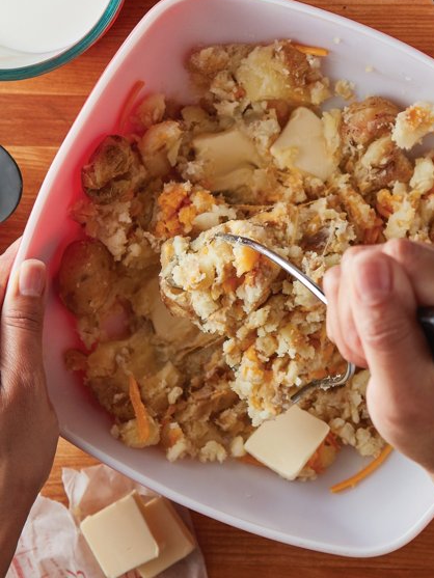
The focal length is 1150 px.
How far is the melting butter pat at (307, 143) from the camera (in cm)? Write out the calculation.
Edge pixels: (280, 133), (336, 167)
Real size ≈ 3.6 cm
Apparent size = sqrt((336 - 280)^2 + (167 - 133)^2) = 66 px
Depth = focal length * real size / apparent size = 1150 * 3.6 / 66 = 62.7 cm
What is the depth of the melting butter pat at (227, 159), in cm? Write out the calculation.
Edge pixels: (197, 164), (257, 150)
Real size ≈ 3.4 cm
Apparent size = sqrt((257 - 197)^2 + (164 - 150)^2) = 62 px
Depth = focal length * real size / apparent size = 1150 * 3.4 / 62 = 63.1 cm
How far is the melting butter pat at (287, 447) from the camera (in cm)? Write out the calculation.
Edge pixels: (306, 411), (265, 466)
Real size ≈ 3.8 cm
Apparent size = sqrt((306 - 265)^2 + (466 - 411)^2) = 69 px
Depth = focal length * real size / apparent size = 1150 * 3.8 / 69 = 63.3 cm
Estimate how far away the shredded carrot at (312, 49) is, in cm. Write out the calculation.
Edge pixels: (293, 46), (328, 53)
Real size ≈ 1.9 cm
Apparent size = sqrt((328 - 293)^2 + (53 - 46)^2) = 36 px
Depth = focal length * real size / apparent size = 1150 * 1.9 / 36 = 60.7 cm
